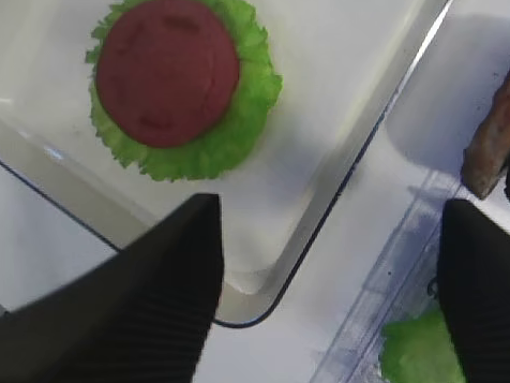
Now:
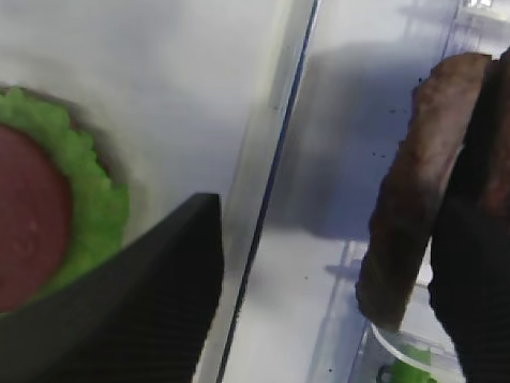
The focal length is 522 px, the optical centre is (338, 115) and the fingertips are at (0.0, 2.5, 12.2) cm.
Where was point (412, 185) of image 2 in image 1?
out of view
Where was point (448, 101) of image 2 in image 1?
out of view
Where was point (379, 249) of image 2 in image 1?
[500, 110]
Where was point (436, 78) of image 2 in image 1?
out of view
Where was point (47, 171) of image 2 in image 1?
[231, 52]
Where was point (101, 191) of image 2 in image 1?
[262, 75]
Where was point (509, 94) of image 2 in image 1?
out of view
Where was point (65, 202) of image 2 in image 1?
[235, 77]
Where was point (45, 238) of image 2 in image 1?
[213, 98]
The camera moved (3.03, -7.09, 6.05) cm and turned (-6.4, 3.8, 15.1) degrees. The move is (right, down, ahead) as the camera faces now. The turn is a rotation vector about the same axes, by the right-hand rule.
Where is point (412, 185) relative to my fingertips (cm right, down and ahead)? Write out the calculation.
In image 1: out of view, so can't triangulate
Depth ≈ 13.0 cm
Right of the camera = (x − centre x) × depth ÷ focal length = (412 − 338) × 13.0 ÷ 522 = 1.8 cm
Down from the camera = (y − centre y) × depth ÷ focal length = (185 − 115) × 13.0 ÷ 522 = 1.7 cm
From the fingertips = (right, down, depth) − fingertips = (1.8, 1.7, 13.0) − (0.0, 2.5, 12.2) = (1.8, -0.8, 0.8) cm
Would closing now pinch that exact spot? maybe
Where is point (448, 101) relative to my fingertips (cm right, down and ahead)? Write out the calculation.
In image 1: out of view, so can't triangulate
Depth ≈ 13.3 cm
Right of the camera = (x − centre x) × depth ÷ focal length = (448 − 338) × 13.3 ÷ 522 = 2.8 cm
Down from the camera = (y − centre y) × depth ÷ focal length = (101 − 115) × 13.3 ÷ 522 = -0.4 cm
From the fingertips = (right, down, depth) − fingertips = (2.8, -0.4, 13.3) − (0.0, 2.5, 12.2) = (2.8, -2.9, 1.1) cm
Would closing now pinch that exact spot? no
